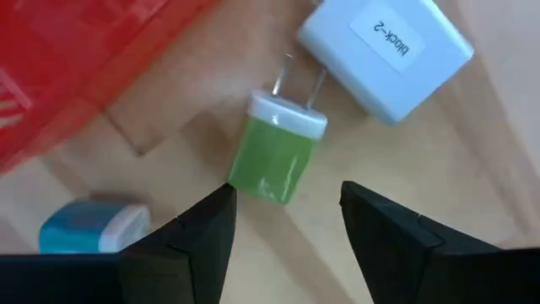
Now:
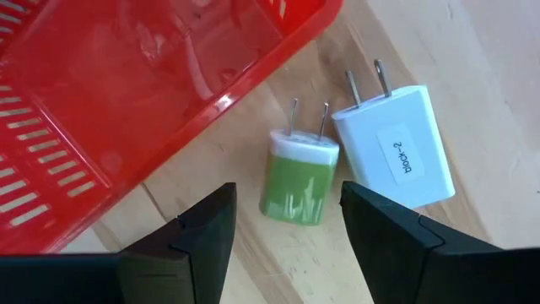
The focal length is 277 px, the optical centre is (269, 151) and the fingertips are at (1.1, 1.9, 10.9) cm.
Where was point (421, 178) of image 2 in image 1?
[426, 56]
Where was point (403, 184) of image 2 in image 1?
[404, 70]
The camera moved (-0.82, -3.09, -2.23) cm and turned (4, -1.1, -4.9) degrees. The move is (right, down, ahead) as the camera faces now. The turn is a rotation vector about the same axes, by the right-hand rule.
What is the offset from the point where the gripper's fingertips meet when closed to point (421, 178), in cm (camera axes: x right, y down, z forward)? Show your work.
Match in image 1: (426, 56)
Lens distortion: small
Corrected for the turn = (426, 56) rotated by (-4, 1.1, 4.9) degrees = (437, 90)
Disparity in y = 90 - 178 = -88 px
Pixels from centre = 90 - 151 = -61 px
Depth = (focal length · move down - pixels from centre · move ahead) / disparity = (277 · (-3.09) - (-61) · (-2.23)) / (-88) = (-855.93 - 136.03) / (-88) = -991.96 / (-88) = 11.3 cm
Right of the camera = (x - centre x) · depth / focal length = (421 - 269) · 11.3 / 277 = 6.2 cm
Down from the camera = (y - centre y) · depth / focal length = (178 - 151) · 11.3 / 277 = 1.1 cm
From the fingertips = (right, down, depth) - fingertips = (6.2, 1.1, 11.3) - (1.1, 1.9, 10.9) = (5.1, -0.8, 0.4) cm
Would the fingertips close on that exact spot? no
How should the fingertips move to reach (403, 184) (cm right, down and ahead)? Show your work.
Match in image 1: (404, 70)
Lens distortion: small
Corrected for the turn = (404, 70) rotated by (-4, 1.1, 4.9) degrees = (414, 102)
Disparity in y = 102 - 184 = -82 px
Pixels from centre = 102 - 151 = -49 px
Depth = (focal length · move down - pixels from centre · move ahead) / disparity = (277 · (-3.09) - (-49) · (-2.23)) / (-82) = (-855.93 - 109.27) / (-82) = -965.2 / (-82) = 11.8 cm
Right of the camera = (x - centre x) · depth / focal length = (403 - 269) · 11.8 / 277 = 5.7 cm
Down from the camera = (y - centre y) · depth / focal length = (184 - 151) · 11.8 / 277 = 1.4 cm
From the fingertips = (right, down, depth) - fingertips = (5.7, 1.4, 11.8) - (1.1, 1.9, 10.9) = (4.6, -0.5, 0.9) cm
Would the fingertips close on that exact spot? maybe
